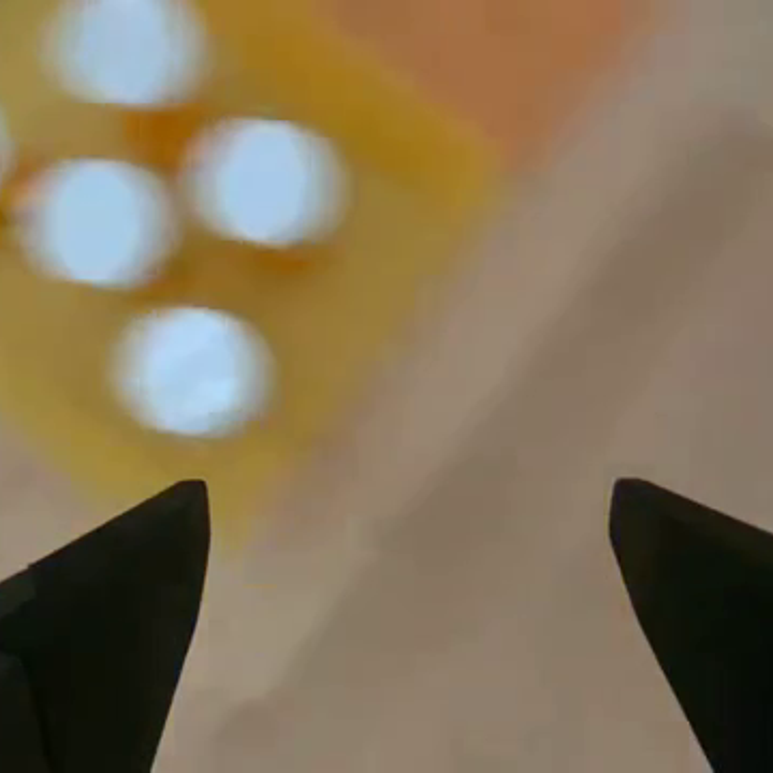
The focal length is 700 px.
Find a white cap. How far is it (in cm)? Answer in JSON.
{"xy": [190, 363], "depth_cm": 23.9}
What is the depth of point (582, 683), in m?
0.30
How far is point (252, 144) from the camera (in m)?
0.24
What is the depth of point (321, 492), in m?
0.30
